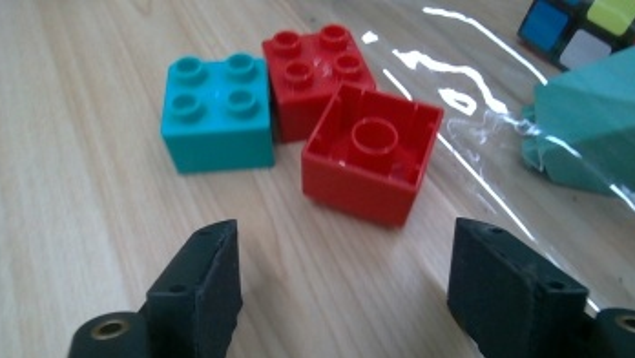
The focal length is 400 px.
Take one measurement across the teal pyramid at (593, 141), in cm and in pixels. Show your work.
True size ≈ 3.9 cm
Opposite edges: (577, 69), (605, 193)
Apparent size = sqrt((605 - 577)^2 + (193 - 69)^2) = 127 px
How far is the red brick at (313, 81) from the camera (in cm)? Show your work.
True size ≈ 3.2 cm
Opposite edges: (272, 90), (368, 70)
Apparent size = sqrt((368 - 272)^2 + (90 - 70)^2) = 98 px
Depth = focal length * true size / apparent size = 400 * 3.2 / 98 = 13.1 cm
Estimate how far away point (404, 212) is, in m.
0.107
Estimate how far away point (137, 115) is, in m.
0.142
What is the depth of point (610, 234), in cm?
11.7
